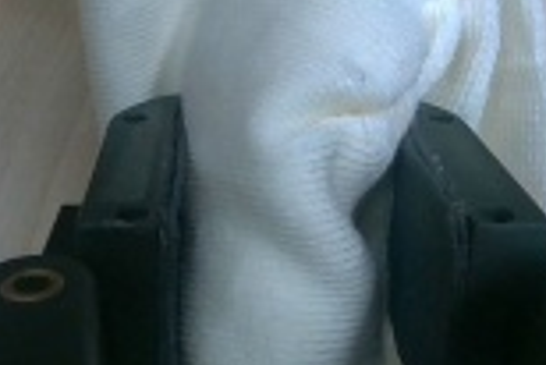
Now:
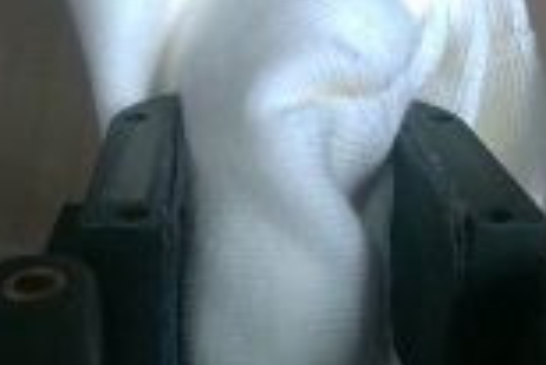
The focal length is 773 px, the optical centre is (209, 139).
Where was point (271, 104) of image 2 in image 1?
moved
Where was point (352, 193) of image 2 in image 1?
moved
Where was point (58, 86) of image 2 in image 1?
out of view
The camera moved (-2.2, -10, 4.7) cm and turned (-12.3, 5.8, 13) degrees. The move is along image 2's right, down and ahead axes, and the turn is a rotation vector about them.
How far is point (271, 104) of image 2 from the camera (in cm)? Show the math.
Same point in image 1: it moved, so can't triangulate
Estimated depth ≈ 8.8 cm
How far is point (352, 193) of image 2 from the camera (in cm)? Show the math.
Same point in image 1: it moved, so can't triangulate
Estimated depth ≈ 9.2 cm
